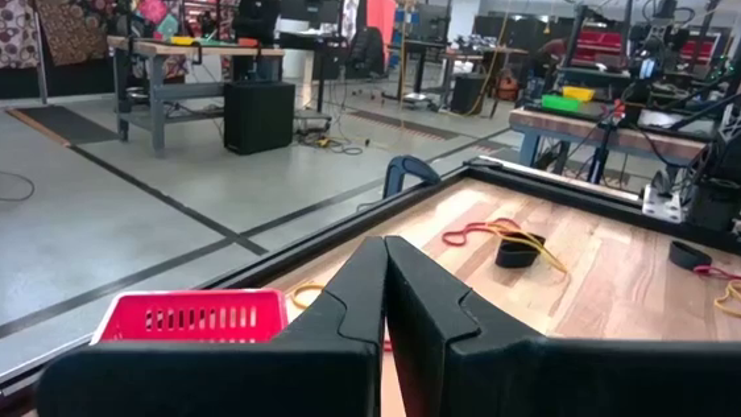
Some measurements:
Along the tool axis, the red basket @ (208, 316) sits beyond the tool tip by 6 inches.
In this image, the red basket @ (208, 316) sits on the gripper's left.
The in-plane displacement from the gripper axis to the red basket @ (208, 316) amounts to 4 inches left and 5 inches down.
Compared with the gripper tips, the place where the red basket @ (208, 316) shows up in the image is lower.
